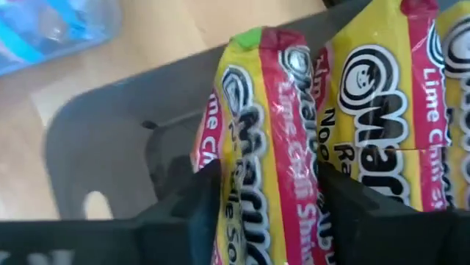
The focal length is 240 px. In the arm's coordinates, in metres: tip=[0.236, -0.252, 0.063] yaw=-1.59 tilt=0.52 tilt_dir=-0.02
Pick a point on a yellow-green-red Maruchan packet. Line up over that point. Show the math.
Yellow-green-red Maruchan packet: at (257, 133)
Spot straight below the gripper: (257, 171)
Error right in the picture ≈ -0.003 m
Error up in the picture ≈ 0.012 m
Picture right, in the arm's axes = (cos(yaw), sin(yaw)) = (cos(-1.59), sin(-1.59)) = (-0.019, -1.000)
Picture up, in the arm's axes = (-sin(yaw), cos(yaw)) = (1.000, -0.019)
Move = error right · picture right + error up · picture up = -0.003 · (-0.019, -1.000) + 0.012 · (1.000, -0.019) = (0.012, 0.003) m
Target = tip + move = (0.236, -0.252) + (0.012, 0.003) = (0.248, -0.249) m
Distance to move = √(0.012² + 0.003²) = 0.012 m
Lined up to begin with (within 0.02 m)? 0.012 < 0.02, so yes
